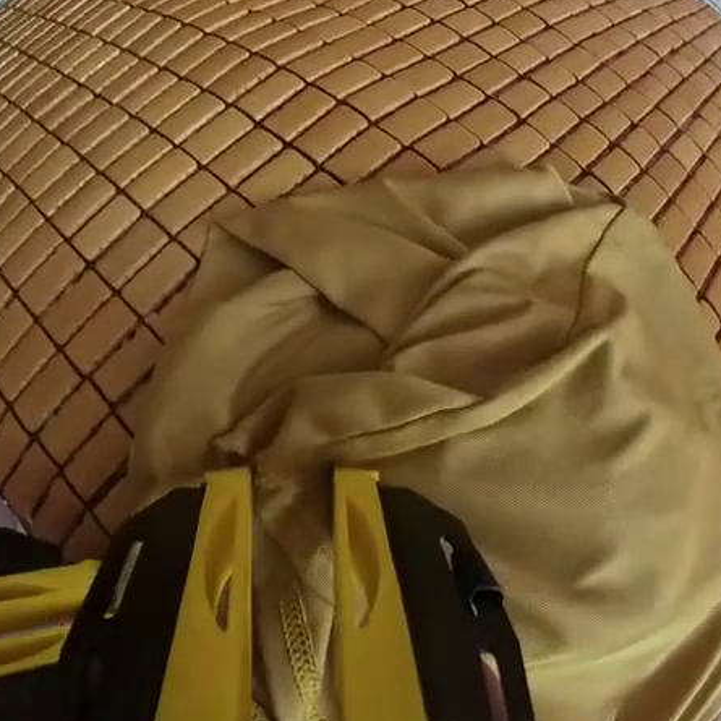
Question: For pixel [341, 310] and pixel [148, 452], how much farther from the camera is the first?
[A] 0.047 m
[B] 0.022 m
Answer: [B] 0.022 m

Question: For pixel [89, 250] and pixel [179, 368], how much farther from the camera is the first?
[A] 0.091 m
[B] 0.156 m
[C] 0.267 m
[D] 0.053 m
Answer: [D] 0.053 m

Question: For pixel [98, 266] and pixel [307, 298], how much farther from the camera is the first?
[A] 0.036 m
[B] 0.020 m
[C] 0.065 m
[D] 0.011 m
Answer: [A] 0.036 m

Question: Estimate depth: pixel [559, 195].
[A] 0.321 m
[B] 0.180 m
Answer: [B] 0.180 m

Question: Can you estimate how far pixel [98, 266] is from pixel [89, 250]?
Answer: 0.012 m.

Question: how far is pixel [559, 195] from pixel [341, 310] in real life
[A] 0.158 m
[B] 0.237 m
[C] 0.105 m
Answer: [C] 0.105 m

